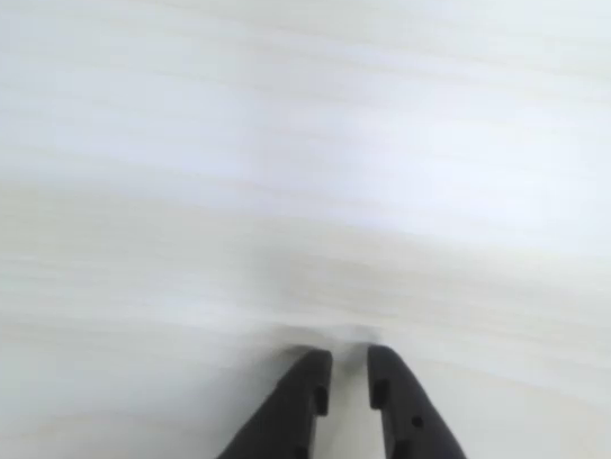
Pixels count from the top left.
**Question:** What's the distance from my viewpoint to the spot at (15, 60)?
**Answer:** It's 12.0 cm away.

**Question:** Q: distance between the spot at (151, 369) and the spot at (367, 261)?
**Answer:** approx 7.5 cm

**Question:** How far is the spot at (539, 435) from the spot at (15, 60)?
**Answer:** I'd say 20.3 cm.

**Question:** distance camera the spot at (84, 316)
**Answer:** Roughly 11.8 cm.

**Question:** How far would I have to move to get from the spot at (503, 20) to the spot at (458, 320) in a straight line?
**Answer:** Best guess: 9.4 cm.

